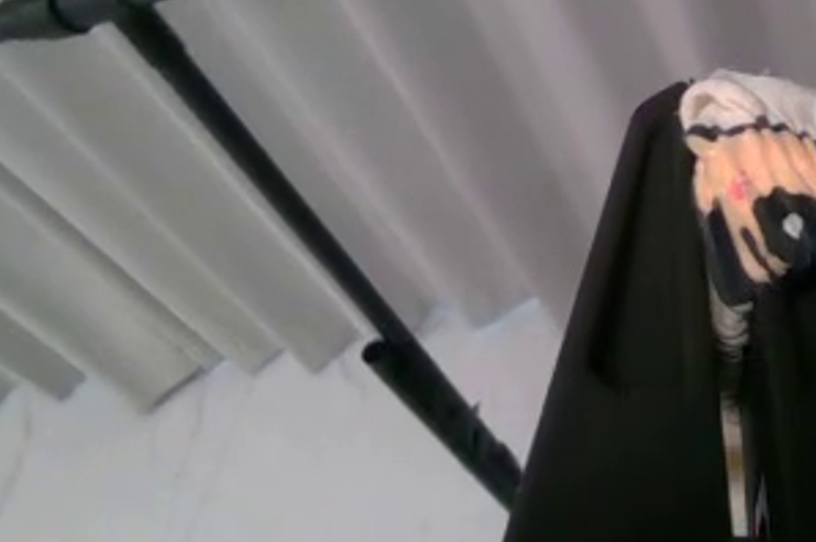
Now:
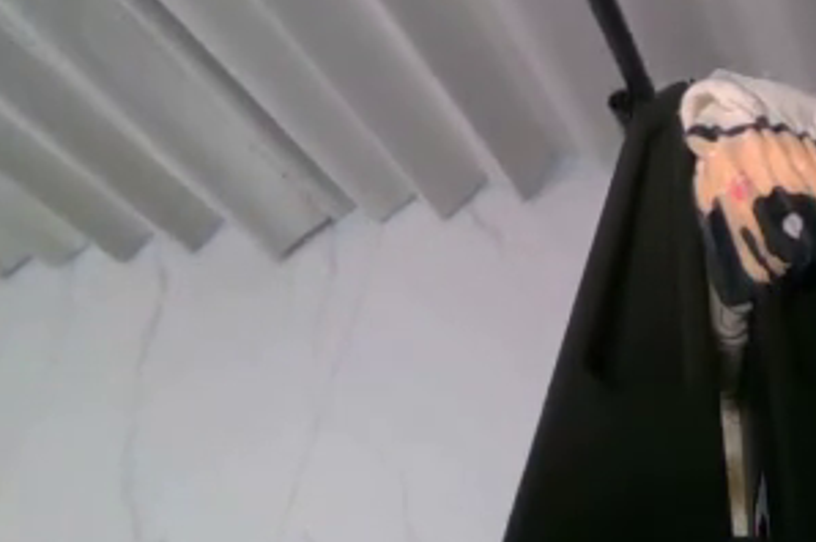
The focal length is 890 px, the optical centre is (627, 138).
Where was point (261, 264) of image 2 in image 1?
[128, 415]
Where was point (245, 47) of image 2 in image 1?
[100, 213]
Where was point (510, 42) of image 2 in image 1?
[368, 207]
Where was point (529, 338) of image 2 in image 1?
[383, 507]
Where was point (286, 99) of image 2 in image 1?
[145, 261]
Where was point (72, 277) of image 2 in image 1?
out of view
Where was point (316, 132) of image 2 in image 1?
[178, 291]
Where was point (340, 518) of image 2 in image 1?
out of view
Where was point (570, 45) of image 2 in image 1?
[425, 211]
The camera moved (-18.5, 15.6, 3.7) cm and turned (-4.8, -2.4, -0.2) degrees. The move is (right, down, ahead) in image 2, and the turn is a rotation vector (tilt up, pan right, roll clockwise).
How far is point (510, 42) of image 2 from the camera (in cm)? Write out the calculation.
Same point in image 1: (368, 207)
Lens distortion: small
Corrected for the turn = (368, 207) rotated by (4.8, 2.4, 0.2) degrees = (409, 131)
Disparity in x = 409 - 510 = -101 px
Pixels from centre = 409 - 627 = -218 px
Depth = (focal length · move right - pixels from centre · move ahead) / disparity = (890 · (-18.5) - (-218) · 3.7) / (-101) = (-16465 - (-806.6)) / (-101) = -15658.4 / (-101) = 155.0 cm
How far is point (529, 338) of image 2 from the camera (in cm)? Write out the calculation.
Same point in image 1: (383, 507)
Lens distortion: small
Corrected for the turn = (383, 507) rotated by (4.8, 2.4, 0.2) degrees = (428, 418)
Disparity in x = 428 - 529 = -101 px
Pixels from centre = 428 - 627 = -199 px
Depth = (focal length · move right - pixels from centre · move ahead) / disparity = (890 · (-18.5) - (-199) · 3.7) / (-101) = (-16465 - (-736.3)) / (-101) = -15728.7 / (-101) = 155.7 cm
